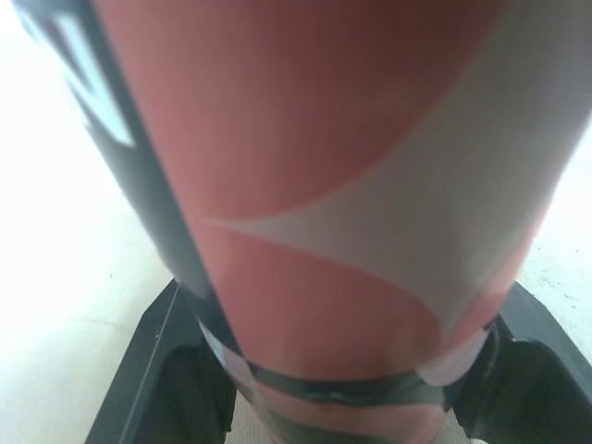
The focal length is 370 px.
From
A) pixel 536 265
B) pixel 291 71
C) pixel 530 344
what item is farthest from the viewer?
pixel 536 265

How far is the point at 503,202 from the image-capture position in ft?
0.159

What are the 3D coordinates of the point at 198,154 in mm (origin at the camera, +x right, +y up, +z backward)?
(-11, 8, -41)

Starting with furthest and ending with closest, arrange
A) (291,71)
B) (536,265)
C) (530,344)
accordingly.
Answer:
1. (536,265)
2. (530,344)
3. (291,71)

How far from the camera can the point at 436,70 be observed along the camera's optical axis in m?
0.035

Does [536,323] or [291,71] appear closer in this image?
[291,71]

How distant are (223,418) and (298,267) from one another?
1.69 inches

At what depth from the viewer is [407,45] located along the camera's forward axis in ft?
0.110

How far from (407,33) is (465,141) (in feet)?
0.046

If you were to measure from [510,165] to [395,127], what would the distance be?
0.018 metres

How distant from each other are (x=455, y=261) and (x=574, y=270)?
0.265ft

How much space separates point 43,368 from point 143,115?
0.327ft

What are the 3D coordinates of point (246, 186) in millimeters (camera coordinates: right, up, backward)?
(-6, 4, -41)

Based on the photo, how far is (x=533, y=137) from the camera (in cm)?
4.4

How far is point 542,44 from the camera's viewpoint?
0.123 feet

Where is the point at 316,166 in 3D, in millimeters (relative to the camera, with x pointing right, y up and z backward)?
(2, 6, -39)

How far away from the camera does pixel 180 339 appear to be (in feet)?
0.201

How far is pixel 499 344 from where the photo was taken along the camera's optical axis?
6.2cm

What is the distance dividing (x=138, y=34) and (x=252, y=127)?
1.4 cm

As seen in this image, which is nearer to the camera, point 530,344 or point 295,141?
point 295,141

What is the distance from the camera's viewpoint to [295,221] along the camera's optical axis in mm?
43

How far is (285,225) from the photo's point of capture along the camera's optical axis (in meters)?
0.043

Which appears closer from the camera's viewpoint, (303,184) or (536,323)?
(303,184)
